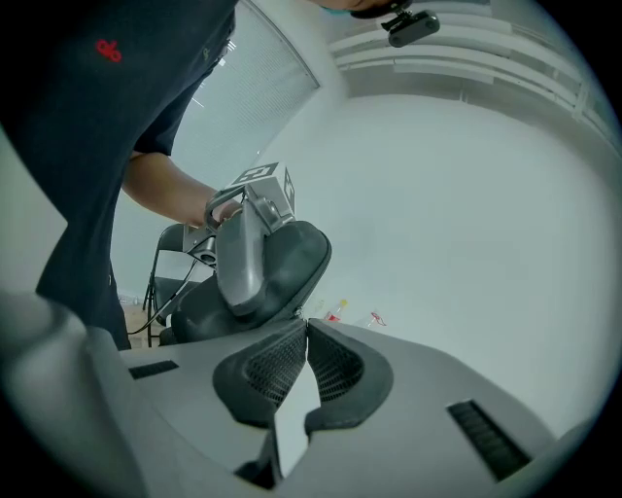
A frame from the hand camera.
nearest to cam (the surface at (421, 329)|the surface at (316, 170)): surface at (421, 329)
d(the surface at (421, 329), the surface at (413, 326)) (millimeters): 35
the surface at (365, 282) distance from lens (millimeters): 629
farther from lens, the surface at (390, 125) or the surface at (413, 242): surface at (390, 125)
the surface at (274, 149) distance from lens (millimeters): 1073
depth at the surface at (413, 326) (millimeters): 475
